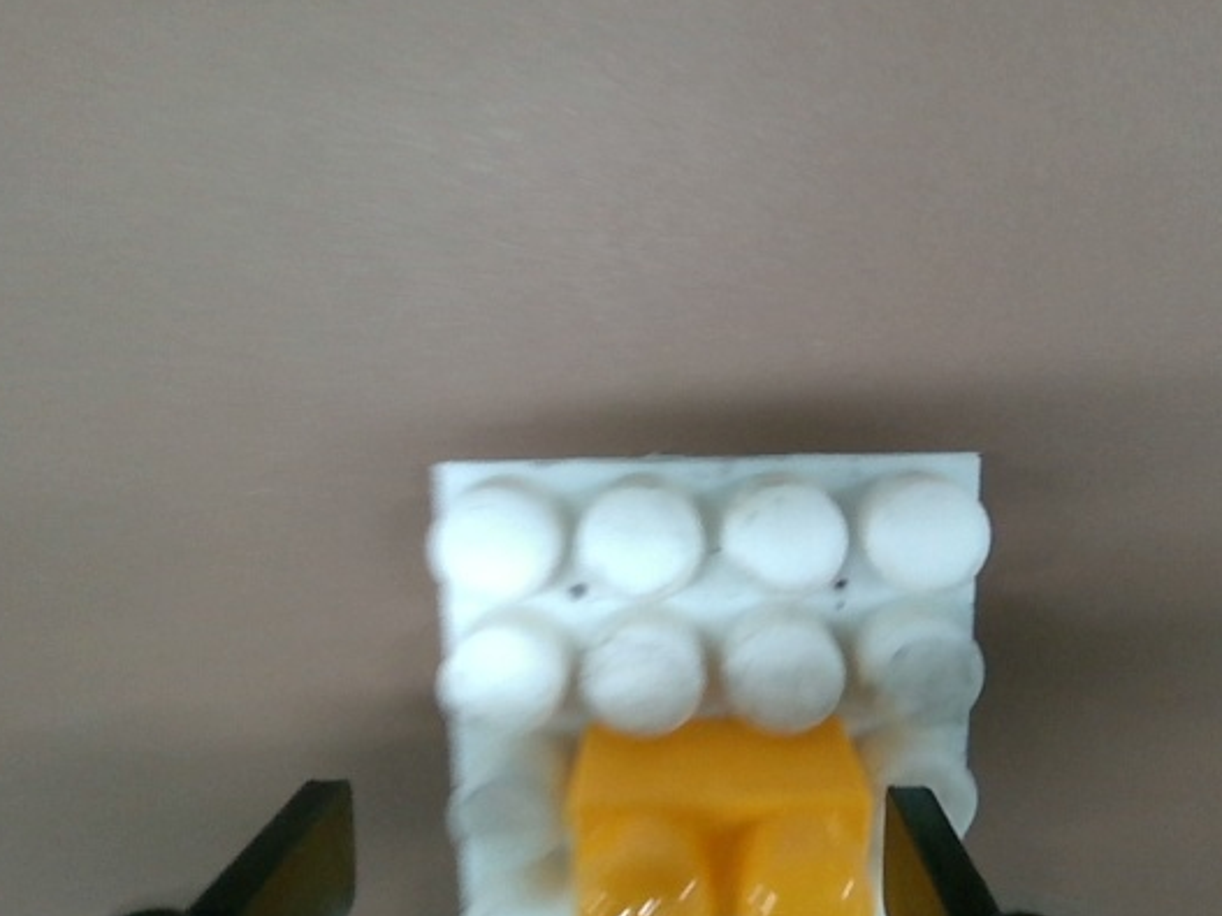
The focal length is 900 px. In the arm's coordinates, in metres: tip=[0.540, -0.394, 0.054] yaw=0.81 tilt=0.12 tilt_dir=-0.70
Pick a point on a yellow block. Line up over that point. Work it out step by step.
Yellow block: pixel (710, 824)
Where the gripper would land: (633, 696)
Offset right in the image ≈ 0.017 m
Offset up in the image ≈ -0.017 m
Image right, in the arm's axes = (cos(yaw), sin(yaw)) = (cos(0.81), sin(0.81)) = (0.689, 0.724)
Image up, in the arm's axes = (-sin(yaw), cos(yaw)) = (-0.724, 0.689)
Move = offset right × image right + offset up × image up = 0.017 × (0.689, 0.724) + (-0.017) × (-0.724, 0.689) = (0.024, 0.001) m
Goal = tip + move = (0.540, -0.394) + (0.024, 0.001) = (0.564, -0.393) m
Length of the move = √(0.024² + 0.001²) = 0.024 m
Lined up to begin with (within 0.02 m)? 0.024 ≥ 0.02, so no
